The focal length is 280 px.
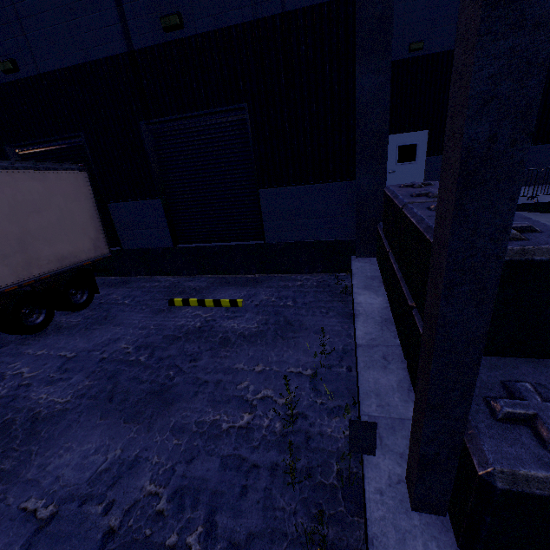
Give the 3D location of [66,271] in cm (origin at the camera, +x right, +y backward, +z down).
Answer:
(-570, -760, -9)

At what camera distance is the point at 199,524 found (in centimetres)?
272

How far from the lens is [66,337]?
6639 mm

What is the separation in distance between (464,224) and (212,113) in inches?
291

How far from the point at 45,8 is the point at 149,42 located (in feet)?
9.22

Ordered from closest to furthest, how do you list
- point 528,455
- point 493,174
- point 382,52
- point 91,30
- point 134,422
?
1. point 493,174
2. point 528,455
3. point 134,422
4. point 382,52
5. point 91,30

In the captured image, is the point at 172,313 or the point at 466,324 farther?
the point at 172,313

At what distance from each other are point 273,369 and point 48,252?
6643 millimetres

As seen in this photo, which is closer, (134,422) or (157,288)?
(134,422)

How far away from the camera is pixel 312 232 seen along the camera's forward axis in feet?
25.0

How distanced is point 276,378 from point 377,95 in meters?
6.06

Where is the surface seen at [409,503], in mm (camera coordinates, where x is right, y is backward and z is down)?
(1127, -2321, 1910)

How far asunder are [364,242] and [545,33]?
20.9ft

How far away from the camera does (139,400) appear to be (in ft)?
14.4

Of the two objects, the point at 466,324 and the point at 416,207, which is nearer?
the point at 466,324

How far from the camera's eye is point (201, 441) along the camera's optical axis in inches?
141

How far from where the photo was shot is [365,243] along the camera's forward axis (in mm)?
7232

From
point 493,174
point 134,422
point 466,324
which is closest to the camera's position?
point 493,174

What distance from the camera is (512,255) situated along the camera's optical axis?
200 centimetres

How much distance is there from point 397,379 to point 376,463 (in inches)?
46.1

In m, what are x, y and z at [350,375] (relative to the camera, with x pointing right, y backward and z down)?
(1.22, -4.45, 1.60)

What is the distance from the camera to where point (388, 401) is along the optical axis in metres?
3.25

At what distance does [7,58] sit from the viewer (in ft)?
24.6
